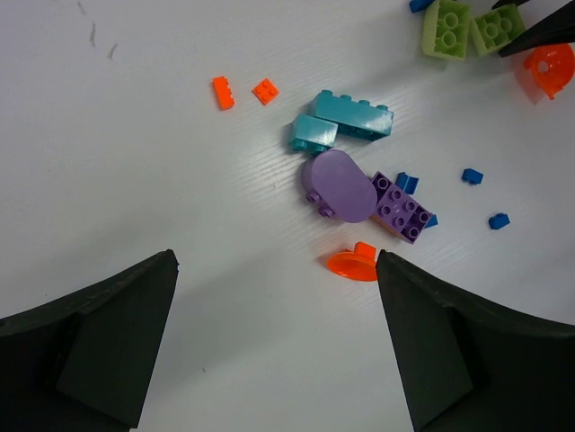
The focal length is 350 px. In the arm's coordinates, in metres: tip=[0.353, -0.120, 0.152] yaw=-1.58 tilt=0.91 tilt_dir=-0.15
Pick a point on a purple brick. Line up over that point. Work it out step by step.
Purple brick: pixel (400, 213)
Where the gripper would land: (251, 242)
Offset right in the picture ≈ 0.124 m
Offset up in the picture ≈ 0.023 m
Picture right, in the arm's axes = (cos(yaw), sin(yaw)) = (cos(-1.58), sin(-1.58)) = (-0.009, -1.000)
Picture up, in the arm's axes = (-sin(yaw), cos(yaw)) = (1.000, -0.009)
Move = offset right × picture right + offset up × picture up = 0.124 × (-0.009, -1.000) + 0.023 × (1.000, -0.009) = (0.022, -0.124) m
New position = tip + move = (0.353, -0.120) + (0.022, -0.124) = (0.375, -0.244) m
Length of the move = √(0.022² + (-0.124)²) = 0.126 m
Lined up to begin with (within 0.02 m)? 0.126 ≥ 0.02, so no
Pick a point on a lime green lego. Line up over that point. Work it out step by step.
Lime green lego: pixel (447, 17)
Where the gripper would land: (251, 242)
Offset right in the picture ≈ 0.168 m
Offset up in the picture ≈ 0.193 m
Picture right, in the arm's axes = (cos(yaw), sin(yaw)) = (cos(-1.58), sin(-1.58)) = (-0.009, -1.000)
Picture up, in the arm's axes = (-sin(yaw), cos(yaw)) = (1.000, -0.009)
Move = offset right × picture right + offset up × picture up = 0.168 × (-0.009, -1.000) + 0.193 × (1.000, -0.009) = (0.191, -0.170) m
New position = tip + move = (0.353, -0.120) + (0.191, -0.170) = (0.544, -0.290) m
Length of the move = √(0.191² + (-0.170)²) = 0.256 m
Lined up to begin with (within 0.02 m)? 0.256 ≥ 0.02, so no
